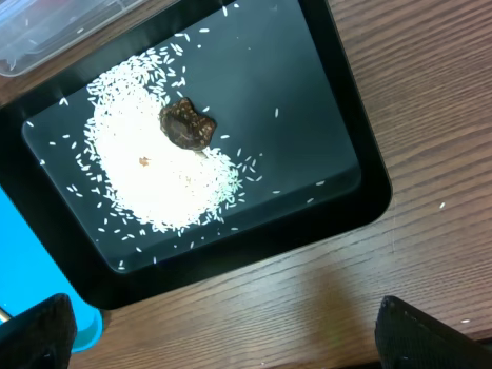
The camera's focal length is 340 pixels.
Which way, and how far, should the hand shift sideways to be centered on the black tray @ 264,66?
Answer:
For the black tray @ 264,66: 1.1 inches to the right.
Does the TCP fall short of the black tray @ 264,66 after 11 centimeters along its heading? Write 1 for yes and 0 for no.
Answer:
1
